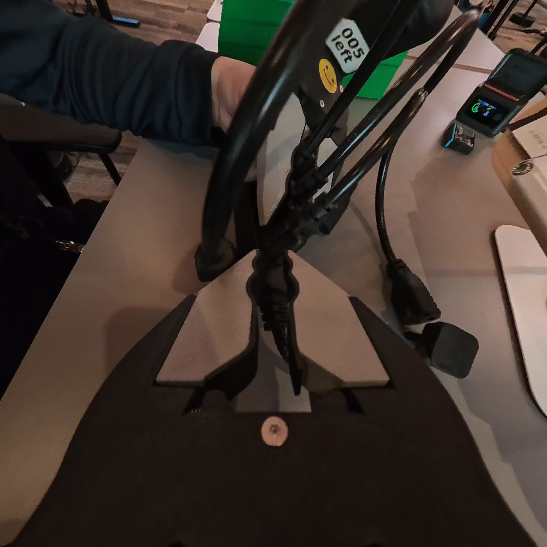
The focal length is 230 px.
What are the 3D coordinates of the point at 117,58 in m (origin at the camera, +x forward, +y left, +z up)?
(0.246, 0.167, 0.231)

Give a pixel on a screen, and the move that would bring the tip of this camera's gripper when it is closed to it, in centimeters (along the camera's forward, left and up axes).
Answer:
[497, 100], offset (21.2, -35.6, 26.1)

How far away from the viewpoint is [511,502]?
0.157m

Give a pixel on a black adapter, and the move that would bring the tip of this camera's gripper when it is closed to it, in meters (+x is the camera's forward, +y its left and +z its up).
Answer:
(453, 349), offset (0.012, -0.130, -0.069)

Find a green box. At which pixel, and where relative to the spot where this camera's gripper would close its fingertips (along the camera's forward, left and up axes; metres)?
[251,29], offset (0.167, 0.030, 0.326)

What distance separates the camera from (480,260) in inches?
10.22

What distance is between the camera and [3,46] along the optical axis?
237 millimetres

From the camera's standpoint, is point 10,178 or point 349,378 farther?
point 10,178

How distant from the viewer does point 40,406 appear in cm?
15.3

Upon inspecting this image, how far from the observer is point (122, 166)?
1311 mm

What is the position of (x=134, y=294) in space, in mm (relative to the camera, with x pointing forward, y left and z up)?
(196, 119, -18)

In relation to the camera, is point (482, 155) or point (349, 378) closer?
point (349, 378)

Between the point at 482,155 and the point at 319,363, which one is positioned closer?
the point at 319,363

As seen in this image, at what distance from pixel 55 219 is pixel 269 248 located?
411 millimetres

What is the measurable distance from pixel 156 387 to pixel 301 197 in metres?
0.138

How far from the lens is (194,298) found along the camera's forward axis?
0.094m

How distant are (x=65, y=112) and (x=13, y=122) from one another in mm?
158

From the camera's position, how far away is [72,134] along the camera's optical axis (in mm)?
366

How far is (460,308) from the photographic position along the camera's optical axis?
0.227 m

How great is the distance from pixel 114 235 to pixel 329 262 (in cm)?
21.2
